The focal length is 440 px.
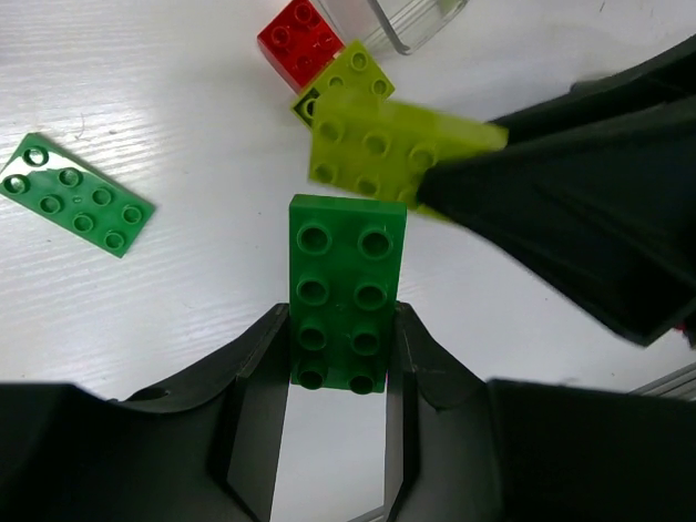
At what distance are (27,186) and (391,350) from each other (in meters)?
0.197

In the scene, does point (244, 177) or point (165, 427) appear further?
point (244, 177)

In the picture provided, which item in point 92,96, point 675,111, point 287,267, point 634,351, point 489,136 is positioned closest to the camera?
point 675,111

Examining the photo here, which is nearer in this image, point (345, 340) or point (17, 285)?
point (345, 340)

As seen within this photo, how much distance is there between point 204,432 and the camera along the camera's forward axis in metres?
0.068

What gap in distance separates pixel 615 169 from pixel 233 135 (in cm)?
18.6

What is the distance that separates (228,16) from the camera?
8.67 inches

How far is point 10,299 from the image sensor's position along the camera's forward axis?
220 millimetres

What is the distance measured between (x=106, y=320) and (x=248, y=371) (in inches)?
7.31

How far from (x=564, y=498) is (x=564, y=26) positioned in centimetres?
33.8

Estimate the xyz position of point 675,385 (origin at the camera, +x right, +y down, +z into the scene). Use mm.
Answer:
(337, 128, 443)

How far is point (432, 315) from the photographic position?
1.036ft

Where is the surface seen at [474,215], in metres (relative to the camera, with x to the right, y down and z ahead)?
(0.040, -0.014, 0.138)

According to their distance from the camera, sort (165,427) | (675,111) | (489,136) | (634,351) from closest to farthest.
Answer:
(165,427) → (675,111) → (489,136) → (634,351)

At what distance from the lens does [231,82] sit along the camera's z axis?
229 mm

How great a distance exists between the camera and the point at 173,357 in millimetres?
258

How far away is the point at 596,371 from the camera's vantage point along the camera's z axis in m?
0.399

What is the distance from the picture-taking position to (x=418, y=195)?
0.145m

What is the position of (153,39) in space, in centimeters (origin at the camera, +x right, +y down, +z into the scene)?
(-9.5, -10.8, 21.2)

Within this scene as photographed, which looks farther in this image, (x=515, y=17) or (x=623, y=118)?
(x=515, y=17)

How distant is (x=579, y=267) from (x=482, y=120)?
182 millimetres

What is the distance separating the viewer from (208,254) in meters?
0.249

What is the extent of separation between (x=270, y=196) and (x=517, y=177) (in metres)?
0.158
